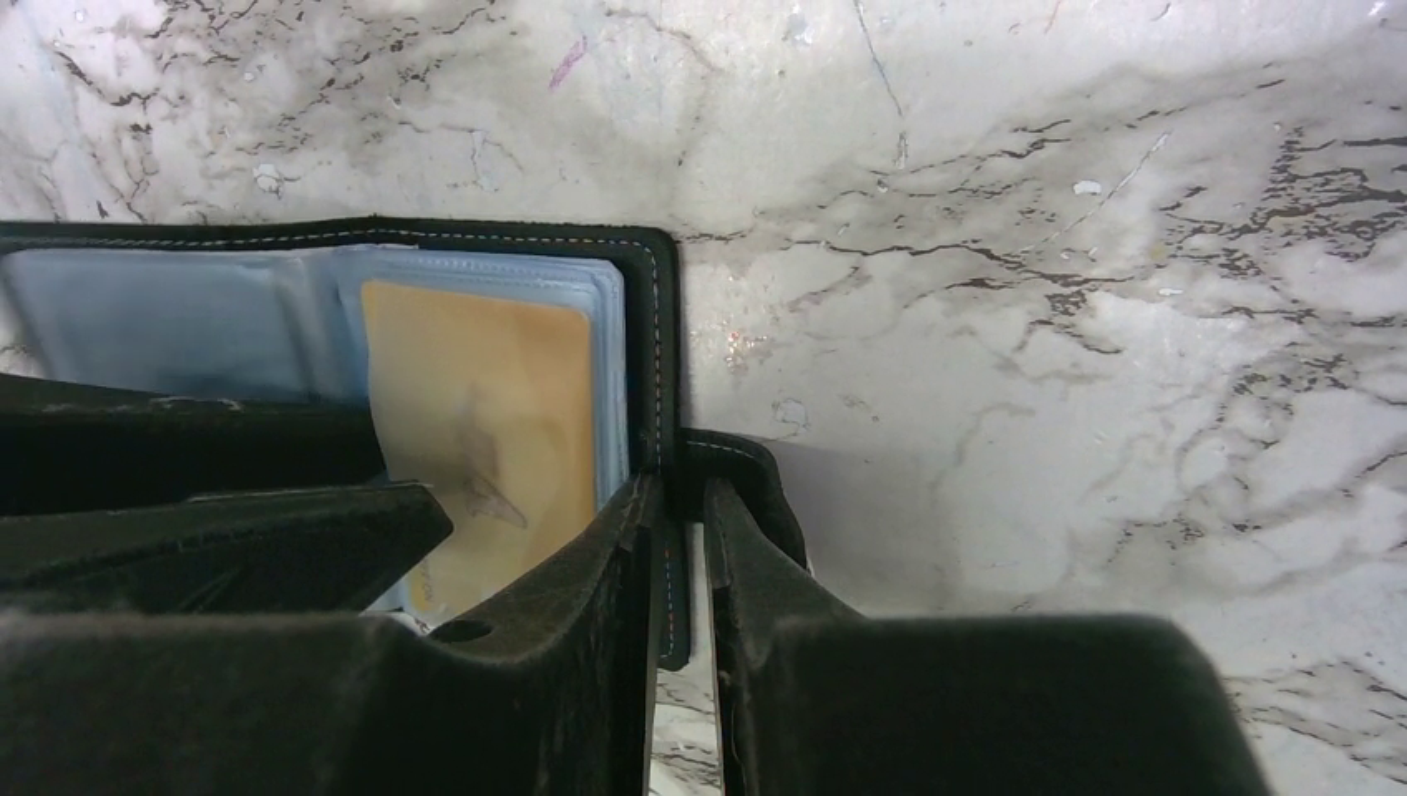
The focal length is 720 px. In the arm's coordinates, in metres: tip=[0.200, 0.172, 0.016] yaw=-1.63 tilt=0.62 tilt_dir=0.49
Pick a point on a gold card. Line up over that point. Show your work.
Gold card: pixel (477, 360)
Spot straight below the gripper: (691, 482)
Error right in the picture: about -0.042 m
Error up in the picture: about 0.027 m
Picture right, in the arm's axes = (cos(yaw), sin(yaw)) = (cos(-1.63), sin(-1.63)) = (-0.059, -0.998)
Picture up, in the arm's axes = (-sin(yaw), cos(yaw)) = (0.998, -0.059)
Move = error right * picture right + error up * picture up = -0.042 * (-0.059, -0.998) + 0.027 * (0.998, -0.059) = (0.029, 0.040) m
Goal = tip + move = (0.200, 0.172) + (0.029, 0.040) = (0.229, 0.212) m
Distance to move = sqrt(0.029^2 + 0.040^2) = 0.049 m
Lined up to begin with (within 0.02 m)? 0.049 >= 0.02, so no
